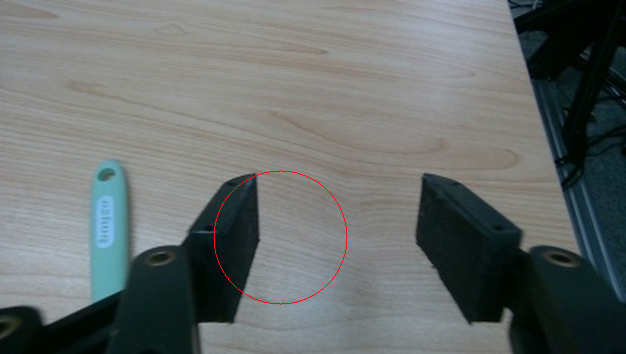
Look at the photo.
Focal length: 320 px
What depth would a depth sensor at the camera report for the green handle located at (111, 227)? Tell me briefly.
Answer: The camera is 137 mm from the green handle located at (111, 227).
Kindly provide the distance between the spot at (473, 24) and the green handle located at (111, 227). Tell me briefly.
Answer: Roughly 268 mm.
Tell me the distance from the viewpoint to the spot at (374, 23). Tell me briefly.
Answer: 229 mm or so.
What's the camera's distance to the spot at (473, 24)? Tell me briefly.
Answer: It's 238 mm away.
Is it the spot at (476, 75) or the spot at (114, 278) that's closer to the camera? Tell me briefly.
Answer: The spot at (114, 278) is in front.
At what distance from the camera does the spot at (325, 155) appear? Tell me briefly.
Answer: It's 171 mm away.
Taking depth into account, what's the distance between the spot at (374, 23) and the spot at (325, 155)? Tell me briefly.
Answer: approx 121 mm
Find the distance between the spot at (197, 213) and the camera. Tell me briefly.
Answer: Looks like 150 mm.
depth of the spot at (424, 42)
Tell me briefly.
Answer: It's roughly 224 mm from the lens.
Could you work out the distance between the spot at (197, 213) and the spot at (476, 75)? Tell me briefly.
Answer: They're about 193 mm apart.
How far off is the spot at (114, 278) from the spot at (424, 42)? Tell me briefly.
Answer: I get 230 mm.
